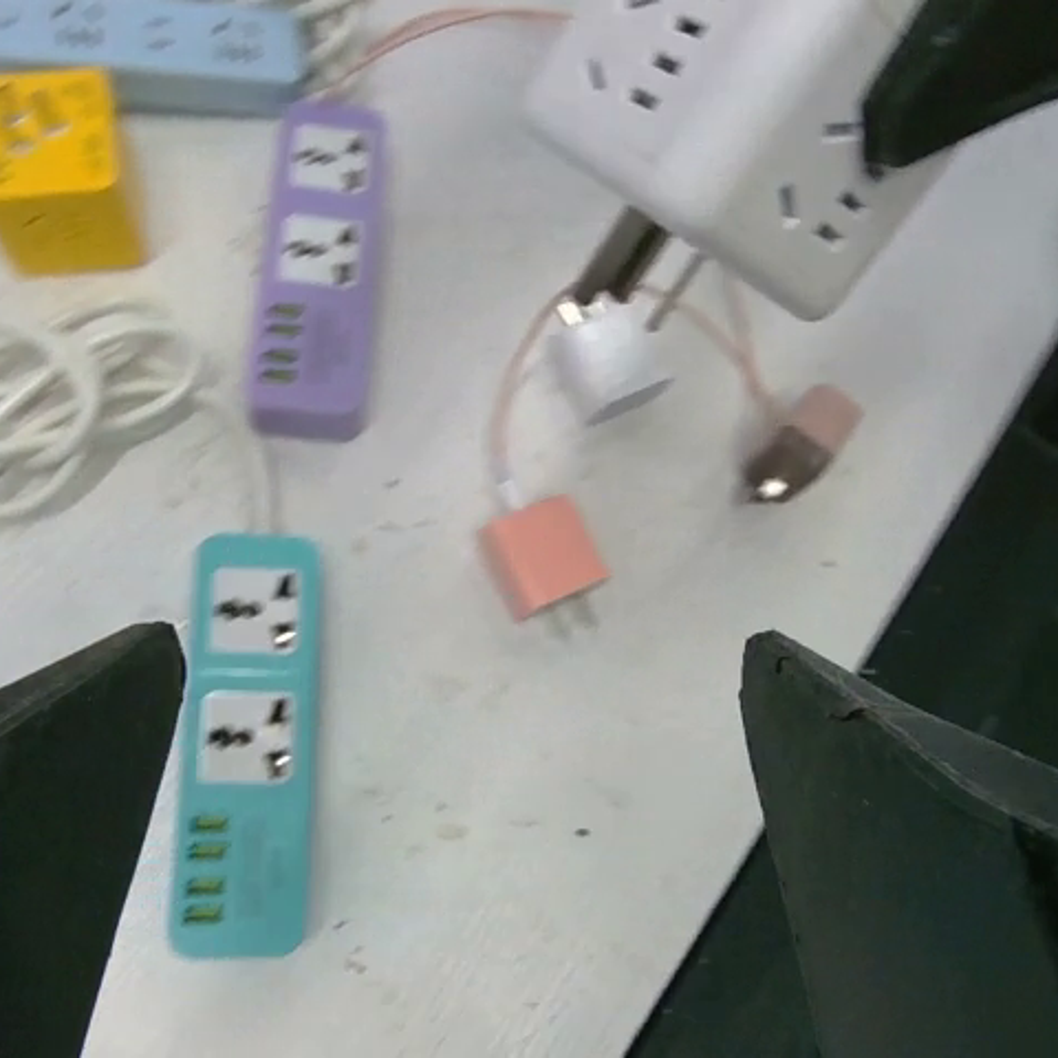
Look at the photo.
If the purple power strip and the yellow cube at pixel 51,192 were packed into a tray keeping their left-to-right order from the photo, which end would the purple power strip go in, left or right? Right.
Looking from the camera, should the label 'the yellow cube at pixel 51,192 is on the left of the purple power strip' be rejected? No.
